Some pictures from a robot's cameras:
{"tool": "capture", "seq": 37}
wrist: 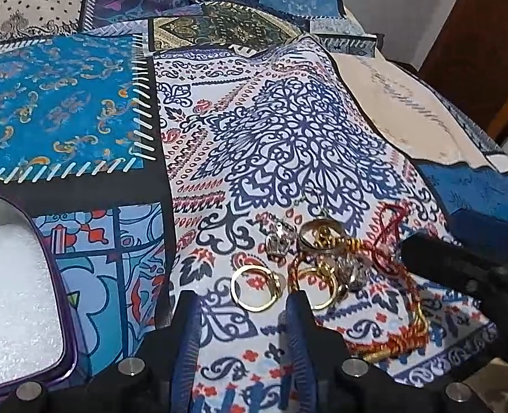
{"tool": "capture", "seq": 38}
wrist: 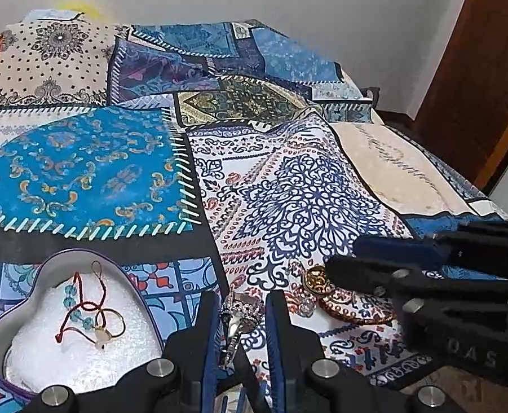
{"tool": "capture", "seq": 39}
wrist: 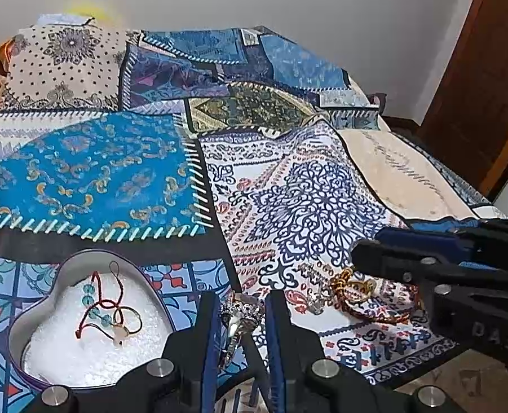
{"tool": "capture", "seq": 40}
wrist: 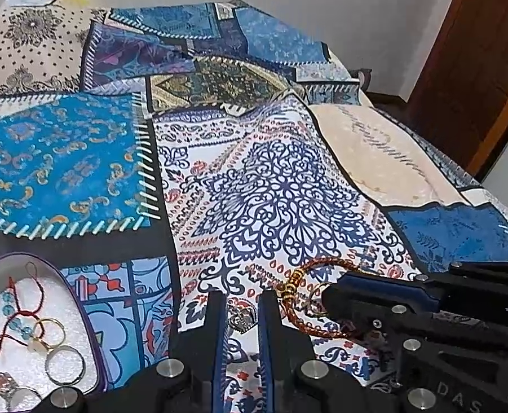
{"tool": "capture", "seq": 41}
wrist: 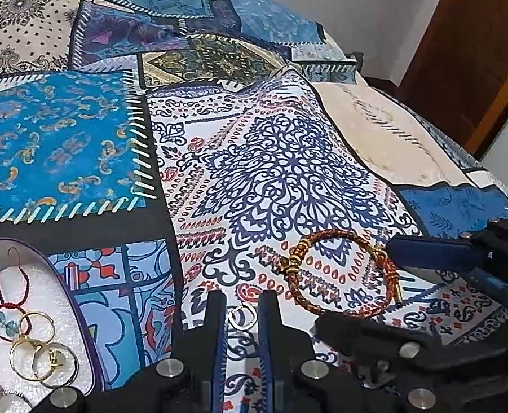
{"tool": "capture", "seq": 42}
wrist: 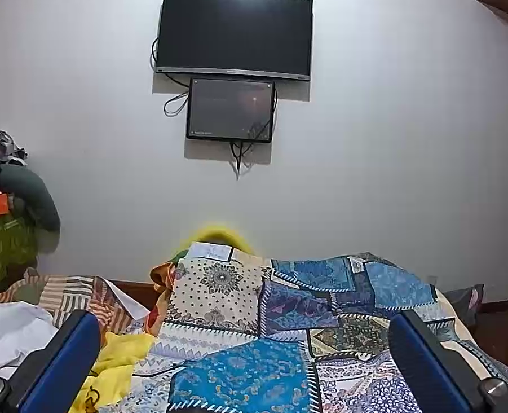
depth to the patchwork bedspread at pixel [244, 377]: 509 millimetres
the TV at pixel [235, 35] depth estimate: 1508 millimetres
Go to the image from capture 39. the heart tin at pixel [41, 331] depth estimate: 165 millimetres
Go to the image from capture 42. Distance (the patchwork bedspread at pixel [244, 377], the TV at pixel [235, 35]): 1478 millimetres
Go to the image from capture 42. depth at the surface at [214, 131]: 1580 millimetres
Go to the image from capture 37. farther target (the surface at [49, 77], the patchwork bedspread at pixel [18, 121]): The surface at [49, 77]
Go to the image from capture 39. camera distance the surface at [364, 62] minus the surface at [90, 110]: 1310 millimetres
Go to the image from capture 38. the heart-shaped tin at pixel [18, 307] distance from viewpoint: 158 millimetres
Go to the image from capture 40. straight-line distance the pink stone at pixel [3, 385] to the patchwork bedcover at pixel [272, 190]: 205 millimetres
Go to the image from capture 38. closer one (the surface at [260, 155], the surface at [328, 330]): The surface at [328, 330]
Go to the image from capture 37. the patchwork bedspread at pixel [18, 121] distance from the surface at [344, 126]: 232 millimetres
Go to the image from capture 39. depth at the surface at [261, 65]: 759 millimetres
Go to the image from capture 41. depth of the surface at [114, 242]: 202 millimetres
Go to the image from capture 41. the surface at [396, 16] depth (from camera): 1782 millimetres
